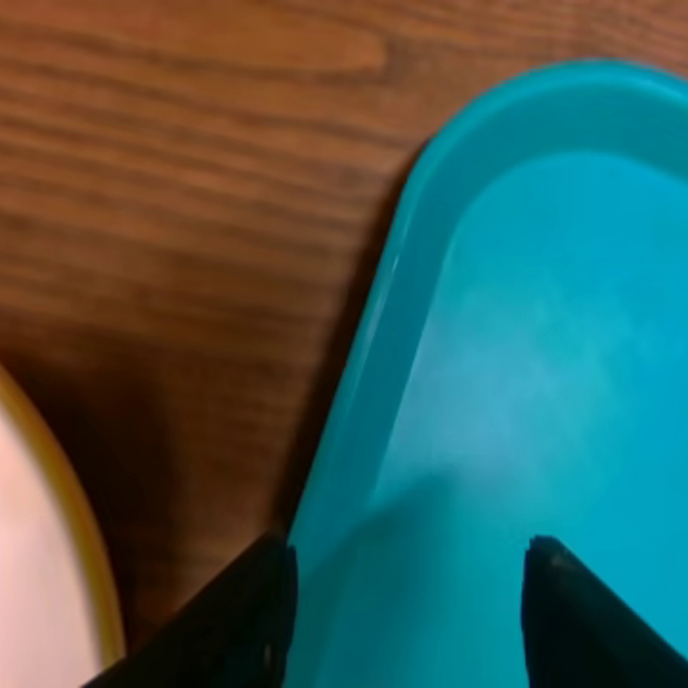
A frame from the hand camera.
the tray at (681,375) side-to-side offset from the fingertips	66 millimeters right
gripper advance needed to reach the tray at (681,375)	61 millimeters
